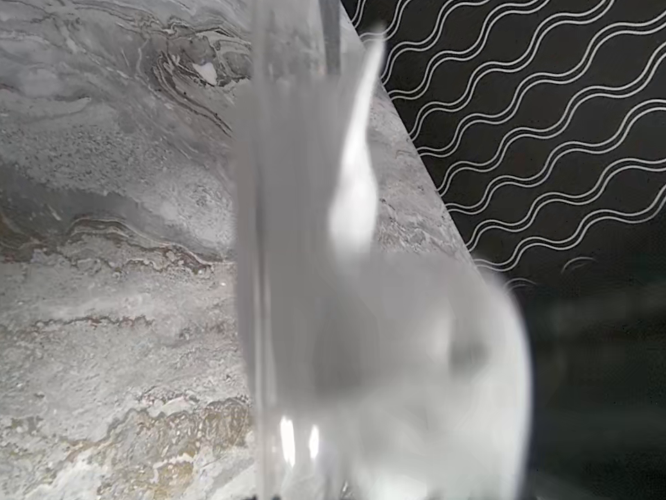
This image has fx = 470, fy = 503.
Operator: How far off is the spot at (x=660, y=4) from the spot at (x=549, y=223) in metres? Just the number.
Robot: 0.228
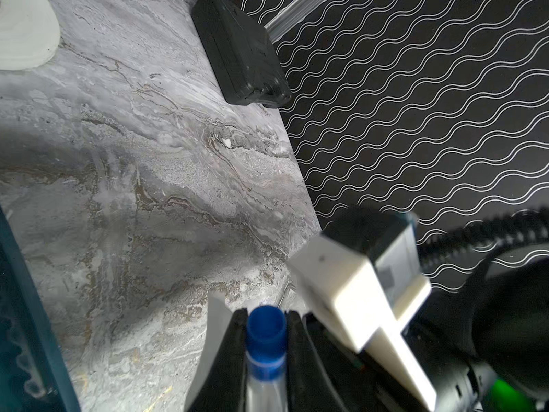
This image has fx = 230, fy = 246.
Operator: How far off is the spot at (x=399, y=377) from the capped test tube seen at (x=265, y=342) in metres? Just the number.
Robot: 0.082
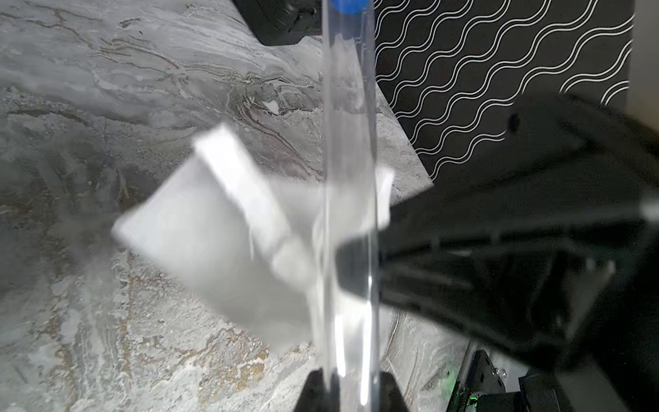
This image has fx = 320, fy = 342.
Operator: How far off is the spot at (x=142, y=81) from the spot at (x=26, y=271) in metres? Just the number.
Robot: 0.163
